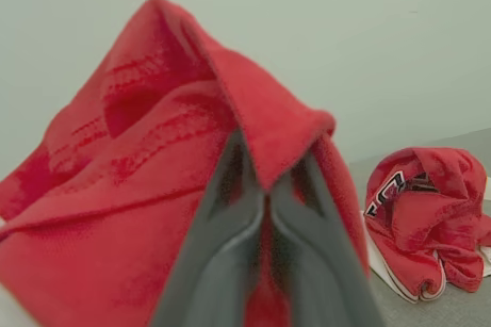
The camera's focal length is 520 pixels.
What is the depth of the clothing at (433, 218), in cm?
54.3
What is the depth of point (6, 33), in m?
0.710
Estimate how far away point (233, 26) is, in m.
0.919
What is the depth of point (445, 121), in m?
1.433
